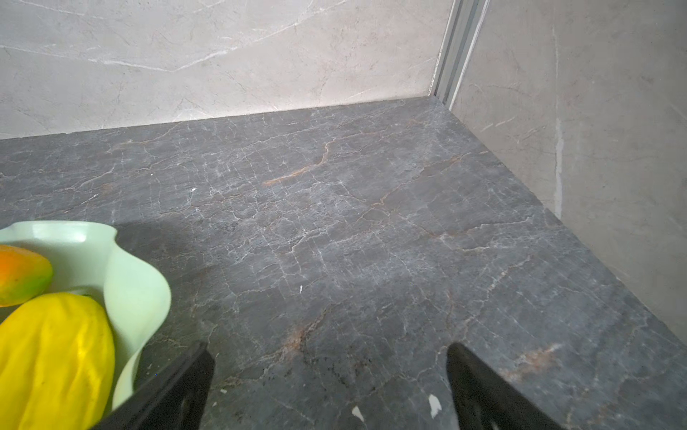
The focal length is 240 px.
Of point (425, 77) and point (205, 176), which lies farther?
point (425, 77)

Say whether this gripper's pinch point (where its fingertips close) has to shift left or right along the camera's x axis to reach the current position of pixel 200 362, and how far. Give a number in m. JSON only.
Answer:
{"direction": "left", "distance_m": 0.046}

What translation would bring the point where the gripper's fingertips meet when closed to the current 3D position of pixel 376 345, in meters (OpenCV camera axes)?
(0.031, 0.036, 0.075)

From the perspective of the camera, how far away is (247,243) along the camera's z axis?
225 mm

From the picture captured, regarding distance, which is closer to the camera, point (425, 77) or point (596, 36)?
point (596, 36)

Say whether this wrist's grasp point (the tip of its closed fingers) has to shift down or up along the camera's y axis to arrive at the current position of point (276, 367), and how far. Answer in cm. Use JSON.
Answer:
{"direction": "down", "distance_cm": 4.6}

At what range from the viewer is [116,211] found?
0.832 feet

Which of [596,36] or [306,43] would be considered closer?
[596,36]

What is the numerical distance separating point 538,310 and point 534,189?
6.70 inches

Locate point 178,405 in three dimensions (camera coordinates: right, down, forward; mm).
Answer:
(-48, 56, 75)

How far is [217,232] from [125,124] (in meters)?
0.296

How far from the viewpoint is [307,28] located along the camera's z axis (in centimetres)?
34.4

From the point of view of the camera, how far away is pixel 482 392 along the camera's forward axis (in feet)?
0.237

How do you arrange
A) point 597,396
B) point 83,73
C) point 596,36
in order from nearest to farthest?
point 597,396, point 596,36, point 83,73

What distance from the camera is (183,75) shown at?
0.354 metres

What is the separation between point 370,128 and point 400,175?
0.101 metres

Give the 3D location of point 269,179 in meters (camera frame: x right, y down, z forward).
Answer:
(-0.073, -0.037, 0.281)

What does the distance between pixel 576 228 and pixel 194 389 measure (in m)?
0.347

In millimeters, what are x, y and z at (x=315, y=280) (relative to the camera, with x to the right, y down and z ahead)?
(-15, 52, 201)

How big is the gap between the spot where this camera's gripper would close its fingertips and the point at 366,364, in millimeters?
84

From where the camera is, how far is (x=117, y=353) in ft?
0.497

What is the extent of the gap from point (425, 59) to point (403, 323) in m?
0.387

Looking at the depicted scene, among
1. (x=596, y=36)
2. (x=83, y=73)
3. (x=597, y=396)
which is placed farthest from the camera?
(x=83, y=73)

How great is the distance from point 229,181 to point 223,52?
0.643 ft

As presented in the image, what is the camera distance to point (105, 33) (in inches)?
12.30

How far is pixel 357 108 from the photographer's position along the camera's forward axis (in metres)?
0.381

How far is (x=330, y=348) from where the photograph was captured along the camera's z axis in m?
0.169
